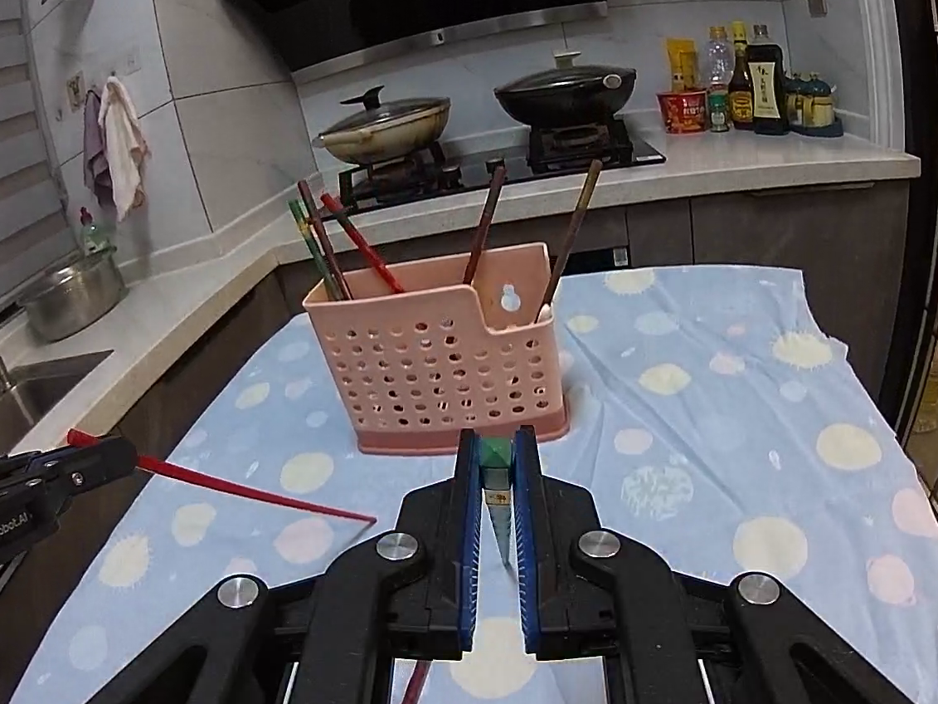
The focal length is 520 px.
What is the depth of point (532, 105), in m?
1.03
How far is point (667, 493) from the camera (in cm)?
33.4
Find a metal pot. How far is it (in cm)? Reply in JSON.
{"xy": [567, 95], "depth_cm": 97.5}
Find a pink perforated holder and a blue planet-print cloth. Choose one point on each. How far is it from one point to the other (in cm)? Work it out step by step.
Pink perforated holder: at (438, 358), depth ≈ 37.9 cm
Blue planet-print cloth: at (724, 437), depth ≈ 36.8 cm
Gap in the image plane ≈ 22.9 cm
Depth gap = 37.9 - 36.8 = 1.1 cm
Total distance = √(gap in the image plane² + depth gap²) = √(22.9² + 1.1²) = 22.9 cm
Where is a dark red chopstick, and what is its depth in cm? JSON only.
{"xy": [332, 204], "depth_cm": 39.5}
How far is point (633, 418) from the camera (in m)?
0.41
